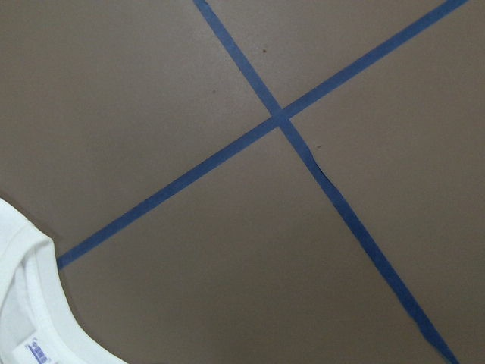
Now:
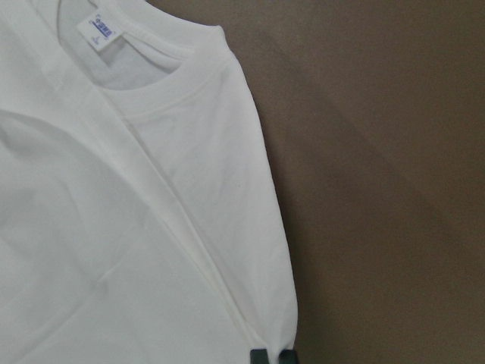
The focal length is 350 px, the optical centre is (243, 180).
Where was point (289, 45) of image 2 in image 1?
out of view
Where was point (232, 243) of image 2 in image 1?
out of view
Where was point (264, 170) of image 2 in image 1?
out of view
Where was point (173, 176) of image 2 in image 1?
out of view
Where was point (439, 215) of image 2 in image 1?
out of view
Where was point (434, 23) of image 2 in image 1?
out of view
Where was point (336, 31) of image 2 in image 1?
out of view
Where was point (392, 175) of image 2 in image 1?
out of view
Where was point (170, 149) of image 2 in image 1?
out of view
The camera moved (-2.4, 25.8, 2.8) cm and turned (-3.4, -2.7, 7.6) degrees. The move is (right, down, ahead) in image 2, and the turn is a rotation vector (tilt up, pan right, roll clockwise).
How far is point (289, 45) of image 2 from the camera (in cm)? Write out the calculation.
Match in image 1: out of view, so can't triangulate
Estimated depth ≈ 23.5 cm
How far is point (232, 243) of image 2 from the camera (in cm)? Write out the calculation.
Match in image 1: out of view, so can't triangulate
Estimated depth ≈ 21.2 cm
